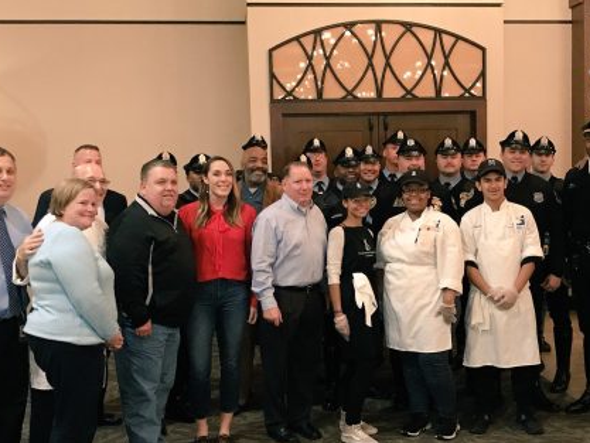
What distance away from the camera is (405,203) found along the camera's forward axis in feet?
13.9

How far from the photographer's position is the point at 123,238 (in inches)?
144

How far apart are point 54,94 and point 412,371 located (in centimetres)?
457

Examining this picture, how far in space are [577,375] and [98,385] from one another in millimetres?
3418

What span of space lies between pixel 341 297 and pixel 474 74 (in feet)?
11.5

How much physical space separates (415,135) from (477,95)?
2.12 feet

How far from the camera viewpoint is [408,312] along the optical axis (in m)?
4.20

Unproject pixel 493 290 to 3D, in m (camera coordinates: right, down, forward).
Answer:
(1.06, 0.37, 4.27)

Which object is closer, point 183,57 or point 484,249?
point 484,249

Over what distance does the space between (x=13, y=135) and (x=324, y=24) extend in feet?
9.56

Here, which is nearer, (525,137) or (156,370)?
(156,370)

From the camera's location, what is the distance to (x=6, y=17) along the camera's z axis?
7238mm

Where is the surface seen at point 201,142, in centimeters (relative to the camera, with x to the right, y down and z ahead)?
(-86, -73, 756)

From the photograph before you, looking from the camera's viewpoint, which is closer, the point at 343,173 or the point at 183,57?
the point at 343,173

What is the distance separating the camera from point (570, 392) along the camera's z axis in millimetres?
4987

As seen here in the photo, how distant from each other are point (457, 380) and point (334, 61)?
2957 millimetres

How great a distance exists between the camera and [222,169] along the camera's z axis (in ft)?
13.3

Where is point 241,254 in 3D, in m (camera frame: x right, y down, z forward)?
(-0.27, 0.17, 4.18)

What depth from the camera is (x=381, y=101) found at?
22.8 feet

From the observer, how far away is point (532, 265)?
14.0 ft

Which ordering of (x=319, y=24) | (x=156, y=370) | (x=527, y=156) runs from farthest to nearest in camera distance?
(x=319, y=24) → (x=527, y=156) → (x=156, y=370)

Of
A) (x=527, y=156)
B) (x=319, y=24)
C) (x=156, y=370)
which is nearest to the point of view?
(x=156, y=370)

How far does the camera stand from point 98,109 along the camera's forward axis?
744 cm
